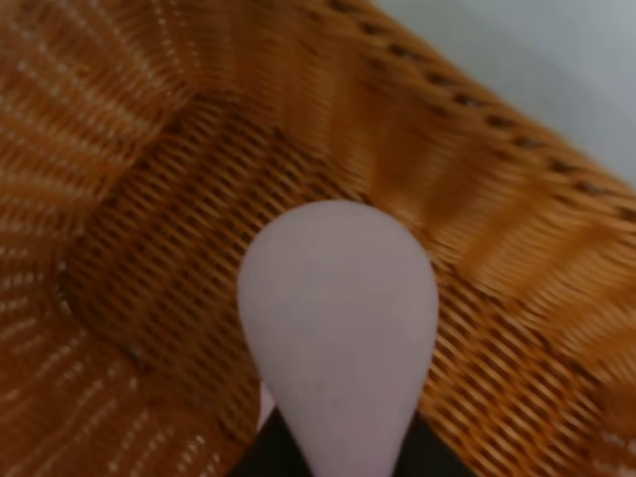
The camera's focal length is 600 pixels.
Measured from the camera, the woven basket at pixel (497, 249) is 22.2 cm away.
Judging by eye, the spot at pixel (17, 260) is 23.8 cm from the camera.
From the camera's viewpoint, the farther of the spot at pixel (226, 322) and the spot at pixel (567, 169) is the spot at pixel (226, 322).
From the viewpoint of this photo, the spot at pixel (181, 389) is 25.2 cm away.
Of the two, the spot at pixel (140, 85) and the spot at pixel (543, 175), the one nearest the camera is the spot at pixel (543, 175).
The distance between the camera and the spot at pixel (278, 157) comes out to 25.8 cm.
